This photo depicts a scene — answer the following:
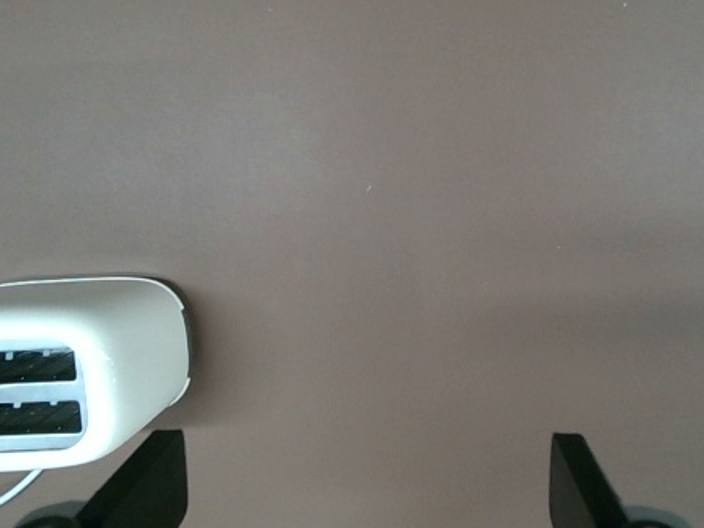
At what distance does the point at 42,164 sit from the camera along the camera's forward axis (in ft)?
2.092

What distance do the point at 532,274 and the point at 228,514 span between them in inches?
15.66

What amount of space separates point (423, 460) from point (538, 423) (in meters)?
0.123

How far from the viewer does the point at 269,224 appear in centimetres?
62.2

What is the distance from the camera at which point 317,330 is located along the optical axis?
631 millimetres

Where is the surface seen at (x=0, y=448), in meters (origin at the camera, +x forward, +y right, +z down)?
(0.496, -0.263, 0.139)

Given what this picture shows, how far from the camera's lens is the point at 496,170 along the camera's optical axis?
59.3cm

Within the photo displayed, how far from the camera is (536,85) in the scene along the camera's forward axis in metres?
0.579

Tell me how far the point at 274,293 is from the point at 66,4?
0.347 m

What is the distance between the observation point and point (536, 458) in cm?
62.5

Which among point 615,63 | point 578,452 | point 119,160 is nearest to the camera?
point 578,452

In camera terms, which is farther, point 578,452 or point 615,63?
point 615,63

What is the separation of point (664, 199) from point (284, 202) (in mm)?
375

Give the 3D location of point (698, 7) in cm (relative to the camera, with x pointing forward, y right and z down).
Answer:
(55.5, 33.2, -24.7)

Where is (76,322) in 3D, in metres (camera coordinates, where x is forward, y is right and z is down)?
(0.484, -0.205, 0.043)

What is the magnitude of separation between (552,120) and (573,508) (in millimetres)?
515

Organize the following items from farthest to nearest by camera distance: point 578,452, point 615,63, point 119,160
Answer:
point 119,160, point 615,63, point 578,452

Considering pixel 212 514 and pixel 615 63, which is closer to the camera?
pixel 615 63

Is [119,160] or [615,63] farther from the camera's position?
[119,160]

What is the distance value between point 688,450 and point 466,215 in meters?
0.331

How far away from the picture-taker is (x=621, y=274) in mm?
594

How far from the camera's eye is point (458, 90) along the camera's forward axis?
23.13 inches

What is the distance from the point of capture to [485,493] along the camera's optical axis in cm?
63.4
